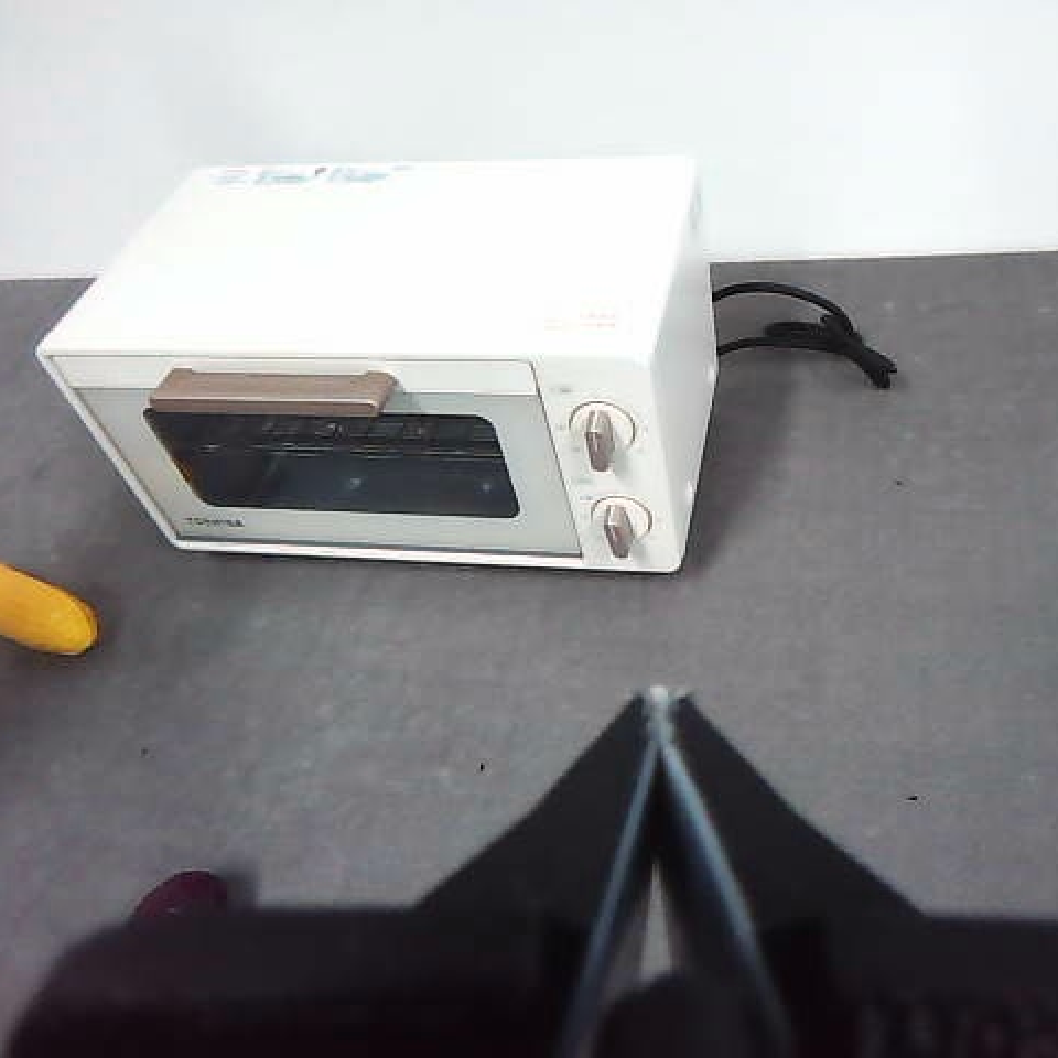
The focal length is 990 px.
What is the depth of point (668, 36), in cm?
77.1
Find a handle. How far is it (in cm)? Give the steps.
Pixel: (188, 391)
Opposite edges: (153, 391), (391, 394)
Size in the image = sqrt((391 - 153)**2 + (394 - 391)**2) = 238 px
Real size ~ 13.6 cm
Depth = focal length * real size / size in the image = 990 * 13.6 / 238 = 56.6 cm
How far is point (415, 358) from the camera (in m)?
0.525
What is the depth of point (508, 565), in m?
0.688
